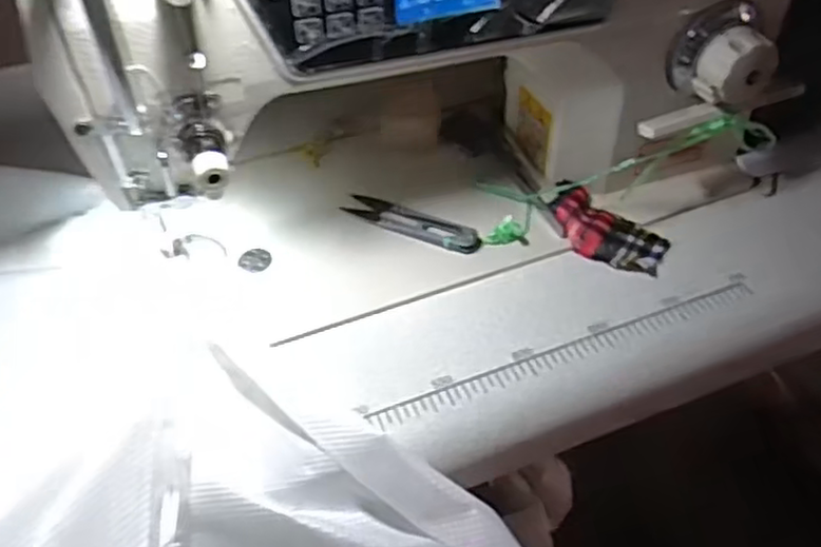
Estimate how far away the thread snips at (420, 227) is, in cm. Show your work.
Edge pixels: (341, 207), (476, 251)
Actual span ≈ 9.6 cm
Span in the image = sqrt((476 - 341)^2 + (251 - 207)^2) = 142 px
Focal length ≈ 750 px
Depth = focal length * actual span / span in the image = 750 * 9.6 / 142 = 50.7 cm
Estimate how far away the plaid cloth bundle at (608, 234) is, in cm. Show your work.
Edge pixels: (546, 204), (657, 273)
Actual span ≈ 8.5 cm
Span in the image = sqrt((657 - 546)^2 + (273 - 204)^2) = 131 px
Depth = focal length * actual span / span in the image = 750 * 8.5 / 131 = 48.7 cm
